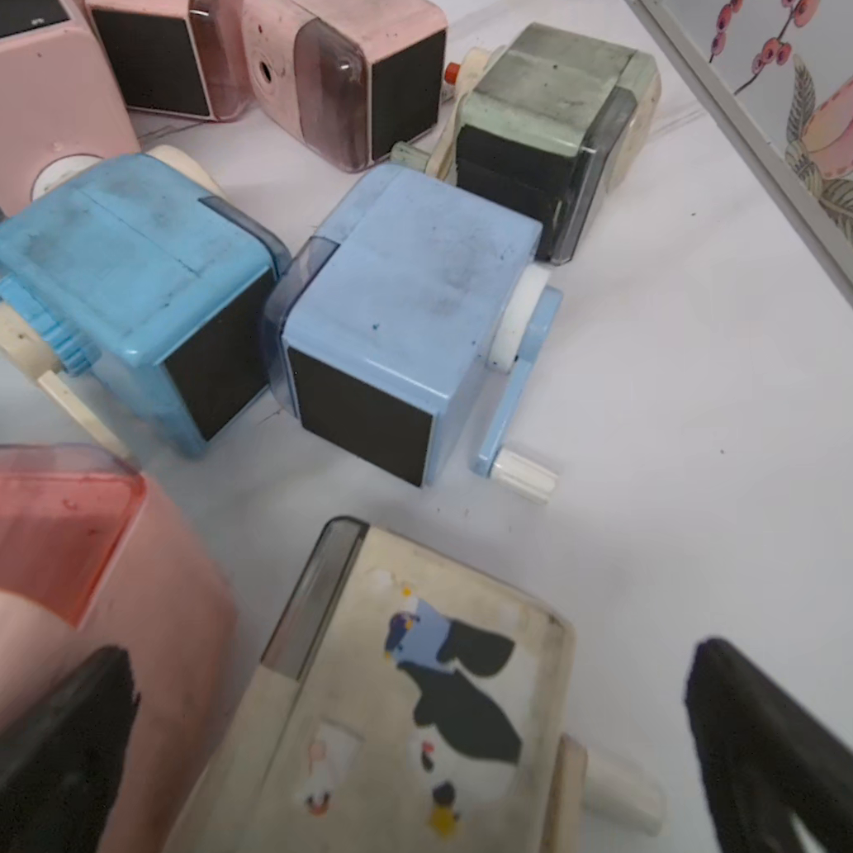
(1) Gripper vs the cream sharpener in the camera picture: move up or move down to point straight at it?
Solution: down
